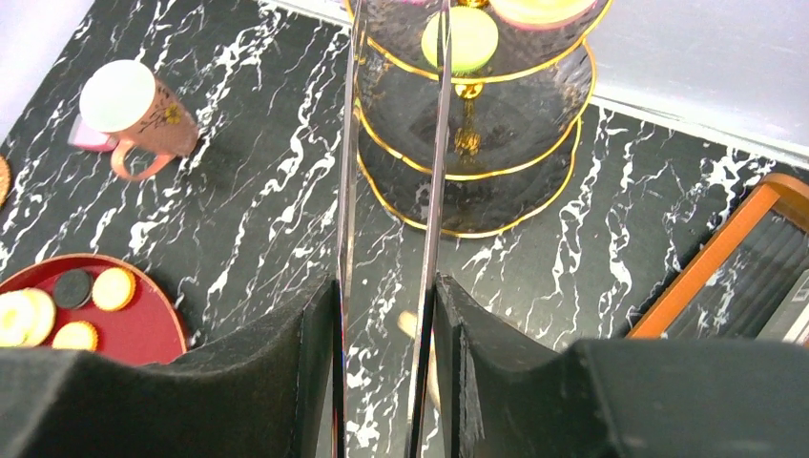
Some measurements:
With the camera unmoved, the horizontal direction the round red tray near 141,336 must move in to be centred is right.
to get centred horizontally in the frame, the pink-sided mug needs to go right.
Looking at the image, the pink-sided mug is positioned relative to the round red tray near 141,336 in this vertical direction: up.
